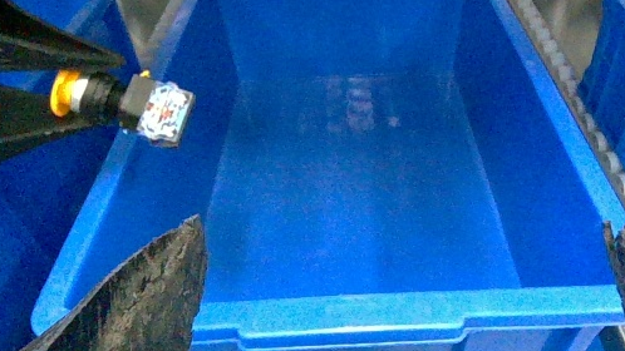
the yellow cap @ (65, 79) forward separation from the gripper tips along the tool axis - 16 centimetres
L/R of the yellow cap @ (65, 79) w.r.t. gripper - left
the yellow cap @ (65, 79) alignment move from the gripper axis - 16 centimetres left and 4 centimetres down
